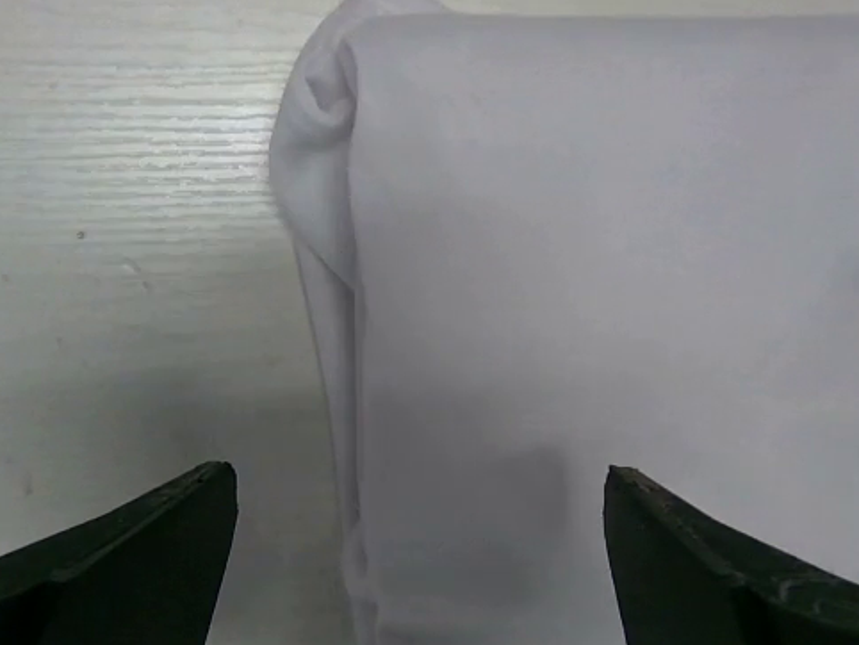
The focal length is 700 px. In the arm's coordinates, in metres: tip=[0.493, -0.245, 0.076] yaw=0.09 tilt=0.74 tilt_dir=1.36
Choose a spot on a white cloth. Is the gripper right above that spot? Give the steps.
White cloth: pixel (710, 253)
Spot straight below the gripper: (374, 427)
Offset right in the image ~ 0.104 m
Offset up in the image ~ 0.050 m
Image right, in the arm's axes = (cos(yaw), sin(yaw)) = (cos(0.09), sin(0.09)) = (0.996, 0.090)
Image up, in the arm's axes = (-sin(yaw), cos(yaw)) = (-0.090, 0.996)
Move = offset right * image right + offset up * image up = 0.104 * (0.996, 0.090) + 0.050 * (-0.090, 0.996) = (0.099, 0.059) m
New position = tip + move = (0.493, -0.245) + (0.099, 0.059) = (0.592, -0.186) m
Distance to move = sqrt(0.099**2 + 0.059**2) = 0.115 m
Lined up (within 0.02 m)? 0.115 >= 0.02, so no
